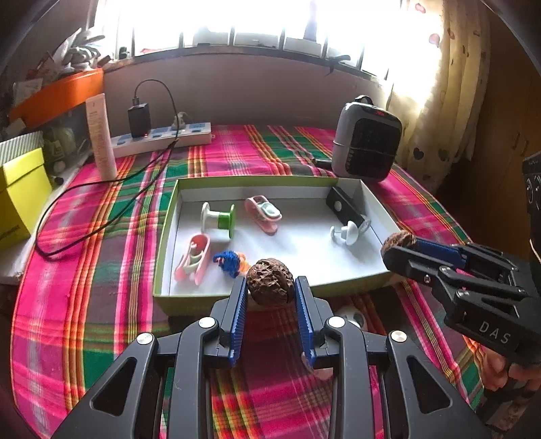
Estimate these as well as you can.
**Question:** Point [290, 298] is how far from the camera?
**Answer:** About 112 mm from the camera.

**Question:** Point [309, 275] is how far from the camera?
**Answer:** About 192 mm from the camera.

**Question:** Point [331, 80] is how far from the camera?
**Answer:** About 504 mm from the camera.

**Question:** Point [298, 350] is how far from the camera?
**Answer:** About 141 mm from the camera.

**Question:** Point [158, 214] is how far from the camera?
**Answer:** About 221 mm from the camera.

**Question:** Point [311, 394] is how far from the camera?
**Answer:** About 115 mm from the camera.

